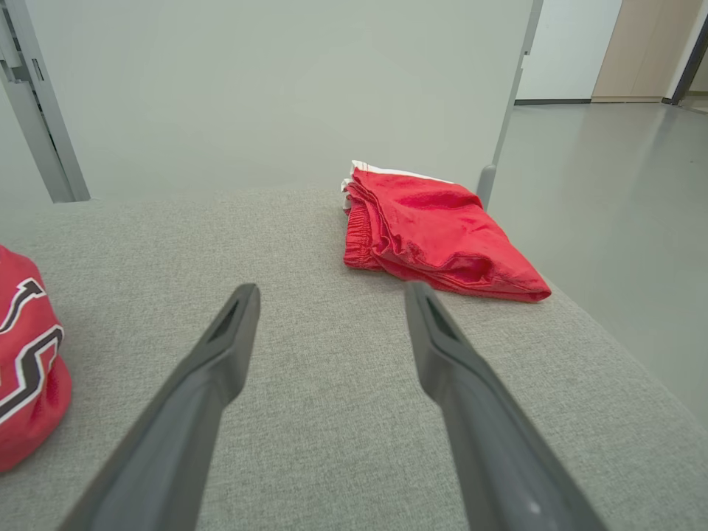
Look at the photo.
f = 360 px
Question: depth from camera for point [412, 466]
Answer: approx. 190 millimetres

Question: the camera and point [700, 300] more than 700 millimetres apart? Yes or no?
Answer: yes

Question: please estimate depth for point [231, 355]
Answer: approx. 80 millimetres

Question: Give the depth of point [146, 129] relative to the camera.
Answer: approx. 663 millimetres

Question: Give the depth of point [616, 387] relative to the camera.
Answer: approx. 251 millimetres

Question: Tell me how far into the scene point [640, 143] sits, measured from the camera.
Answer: approx. 2555 millimetres

